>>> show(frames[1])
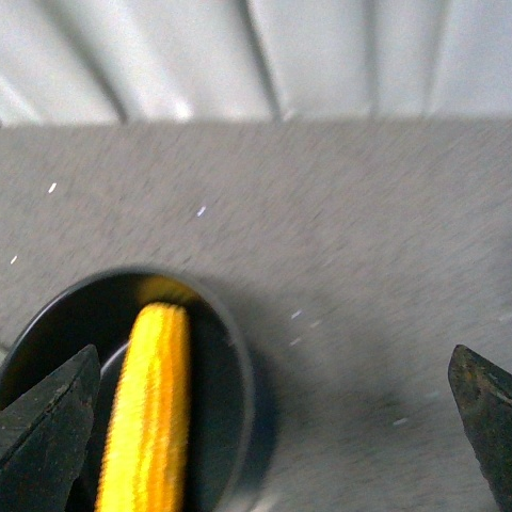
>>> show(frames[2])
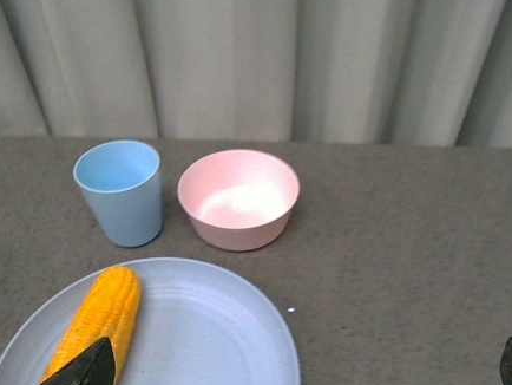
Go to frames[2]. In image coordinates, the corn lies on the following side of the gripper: left.
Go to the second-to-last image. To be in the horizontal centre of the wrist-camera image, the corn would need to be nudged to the right.
